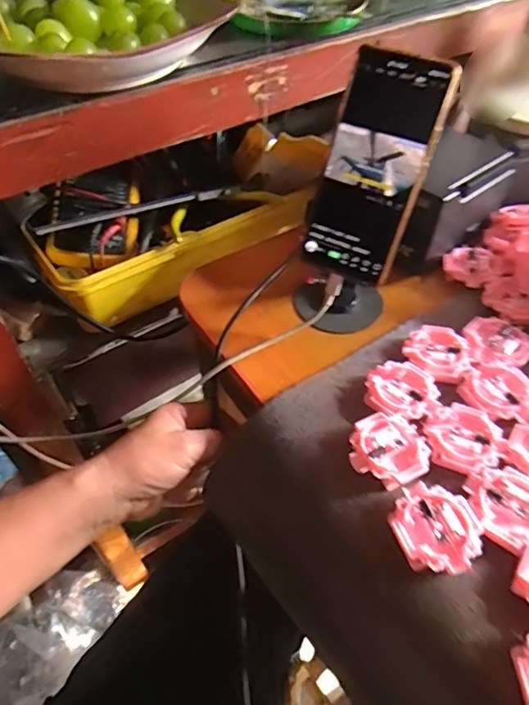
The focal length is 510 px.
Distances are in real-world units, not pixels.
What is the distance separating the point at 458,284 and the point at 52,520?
1.342 ft

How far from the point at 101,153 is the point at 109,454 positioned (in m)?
0.226

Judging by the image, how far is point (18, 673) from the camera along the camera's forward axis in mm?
767

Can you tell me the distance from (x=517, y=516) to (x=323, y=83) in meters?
0.399

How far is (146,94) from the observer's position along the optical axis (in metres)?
0.380

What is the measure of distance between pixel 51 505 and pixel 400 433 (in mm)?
254

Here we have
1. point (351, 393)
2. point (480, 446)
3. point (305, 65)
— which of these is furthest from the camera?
point (305, 65)

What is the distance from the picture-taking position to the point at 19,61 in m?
0.298

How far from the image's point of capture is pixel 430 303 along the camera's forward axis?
49.2 cm

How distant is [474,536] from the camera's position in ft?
1.042

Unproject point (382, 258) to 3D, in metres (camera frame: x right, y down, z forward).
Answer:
(0.095, -0.075, 0.412)

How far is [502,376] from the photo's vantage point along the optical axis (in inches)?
16.00

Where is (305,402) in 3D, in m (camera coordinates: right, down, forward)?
(0.032, 0.039, 0.400)

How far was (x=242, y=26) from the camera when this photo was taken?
42.8cm

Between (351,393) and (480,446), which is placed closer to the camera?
(480,446)

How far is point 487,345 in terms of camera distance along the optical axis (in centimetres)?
42.7

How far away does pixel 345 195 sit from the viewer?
1.345 ft

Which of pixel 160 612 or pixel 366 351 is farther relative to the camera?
pixel 160 612

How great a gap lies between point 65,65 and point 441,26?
1.289 feet

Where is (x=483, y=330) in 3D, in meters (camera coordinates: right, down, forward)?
(0.187, -0.019, 0.438)

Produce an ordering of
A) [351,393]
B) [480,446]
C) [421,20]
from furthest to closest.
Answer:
[421,20]
[351,393]
[480,446]

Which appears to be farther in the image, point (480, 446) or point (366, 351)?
point (366, 351)

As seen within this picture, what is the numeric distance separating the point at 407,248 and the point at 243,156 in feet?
0.697
